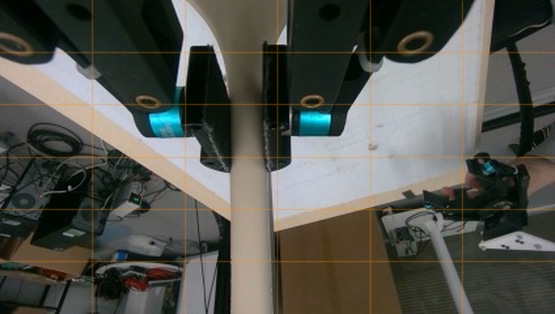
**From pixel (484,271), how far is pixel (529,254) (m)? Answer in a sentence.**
The estimated distance from pixel (529,254) to pixel (484,271) is 0.34 metres.

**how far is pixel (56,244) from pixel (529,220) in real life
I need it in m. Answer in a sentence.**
The vector from pixel (529,220) to pixel (56,244) has a length of 3.33 metres.

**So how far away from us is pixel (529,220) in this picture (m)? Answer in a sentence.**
The estimated depth of pixel (529,220) from the camera is 2.30 metres.

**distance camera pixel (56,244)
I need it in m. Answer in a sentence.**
The depth of pixel (56,244) is 1.53 metres.

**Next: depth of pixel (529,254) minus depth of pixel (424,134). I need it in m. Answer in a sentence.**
Seen from the camera, pixel (529,254) lies further off than pixel (424,134) by about 1.67 metres.

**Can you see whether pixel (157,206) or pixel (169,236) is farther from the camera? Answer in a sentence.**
Measured from the camera, the farther of pixel (157,206) and pixel (169,236) is pixel (169,236).

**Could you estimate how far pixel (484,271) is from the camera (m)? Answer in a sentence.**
In this image, the depth of pixel (484,271) is roughly 2.21 metres.

